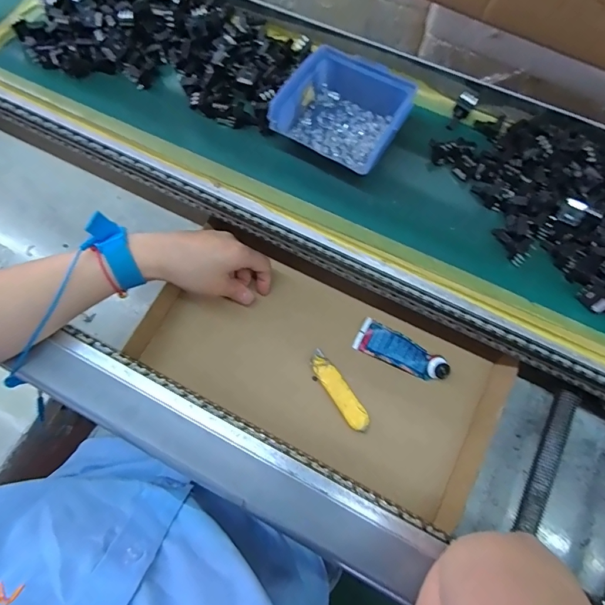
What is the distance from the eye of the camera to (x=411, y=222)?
0.353m

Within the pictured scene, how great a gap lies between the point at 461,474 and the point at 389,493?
0.232 ft

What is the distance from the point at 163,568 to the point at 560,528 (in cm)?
36.8

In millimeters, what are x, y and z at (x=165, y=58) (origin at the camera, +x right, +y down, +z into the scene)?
(-144, -257, 411)

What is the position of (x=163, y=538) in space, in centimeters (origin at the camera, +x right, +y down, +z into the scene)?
(-9.9, 16.8, 27.8)

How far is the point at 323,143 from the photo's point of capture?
37.1 centimetres

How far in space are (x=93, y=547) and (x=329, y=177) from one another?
1.104ft

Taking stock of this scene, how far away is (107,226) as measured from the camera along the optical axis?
1.062 feet

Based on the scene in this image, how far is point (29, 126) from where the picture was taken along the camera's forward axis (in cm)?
44.3

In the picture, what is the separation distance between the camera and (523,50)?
38.4 cm

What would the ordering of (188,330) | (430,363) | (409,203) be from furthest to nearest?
(188,330) → (430,363) → (409,203)

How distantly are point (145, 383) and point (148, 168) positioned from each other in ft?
0.700

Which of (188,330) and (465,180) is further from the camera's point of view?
(188,330)

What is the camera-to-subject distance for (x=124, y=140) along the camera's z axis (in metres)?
0.386

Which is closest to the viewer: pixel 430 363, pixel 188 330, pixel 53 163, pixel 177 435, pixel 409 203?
pixel 177 435

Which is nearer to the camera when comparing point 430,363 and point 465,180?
point 465,180

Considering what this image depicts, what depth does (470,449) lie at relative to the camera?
382 millimetres

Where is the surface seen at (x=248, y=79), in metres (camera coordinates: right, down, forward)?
(-0.052, -0.215, 0.376)

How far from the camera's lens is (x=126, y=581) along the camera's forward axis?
9.23 inches

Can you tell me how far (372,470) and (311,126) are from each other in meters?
0.346

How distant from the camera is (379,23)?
45.1 centimetres

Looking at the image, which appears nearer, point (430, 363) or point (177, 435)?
point (177, 435)

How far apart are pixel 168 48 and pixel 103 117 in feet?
0.326
